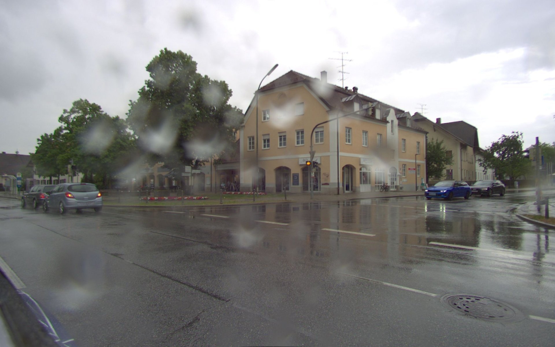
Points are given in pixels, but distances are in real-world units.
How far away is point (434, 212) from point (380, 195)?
7.64m

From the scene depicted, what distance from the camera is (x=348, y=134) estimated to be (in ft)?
96.8

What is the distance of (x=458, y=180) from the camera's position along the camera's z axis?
50.7 meters

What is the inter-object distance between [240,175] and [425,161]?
2636 cm

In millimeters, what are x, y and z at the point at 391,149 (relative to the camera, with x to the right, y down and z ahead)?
(14211, -2616, 34514)

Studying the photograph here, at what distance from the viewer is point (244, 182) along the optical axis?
113ft

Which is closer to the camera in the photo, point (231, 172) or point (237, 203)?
point (237, 203)

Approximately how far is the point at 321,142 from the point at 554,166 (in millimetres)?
16965

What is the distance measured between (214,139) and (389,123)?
20.9 metres

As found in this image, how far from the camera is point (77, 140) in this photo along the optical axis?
1618 inches

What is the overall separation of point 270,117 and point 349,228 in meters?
14.3

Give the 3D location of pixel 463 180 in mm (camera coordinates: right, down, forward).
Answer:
(34286, 1478, 51996)

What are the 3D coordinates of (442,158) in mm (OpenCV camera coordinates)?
(23694, -1945, 40395)

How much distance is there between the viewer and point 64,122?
44863mm

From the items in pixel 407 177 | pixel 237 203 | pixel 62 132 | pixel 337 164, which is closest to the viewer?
pixel 237 203

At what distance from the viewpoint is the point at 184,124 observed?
2467 cm

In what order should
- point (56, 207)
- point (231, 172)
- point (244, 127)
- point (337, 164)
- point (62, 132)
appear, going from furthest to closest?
1. point (62, 132)
2. point (231, 172)
3. point (244, 127)
4. point (337, 164)
5. point (56, 207)

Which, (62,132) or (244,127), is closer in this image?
(244,127)

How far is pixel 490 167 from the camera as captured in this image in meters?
52.3

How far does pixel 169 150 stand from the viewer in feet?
82.0

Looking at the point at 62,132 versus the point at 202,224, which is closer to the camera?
the point at 202,224

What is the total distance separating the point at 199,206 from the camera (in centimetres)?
1903

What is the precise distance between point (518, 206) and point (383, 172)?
1569 cm
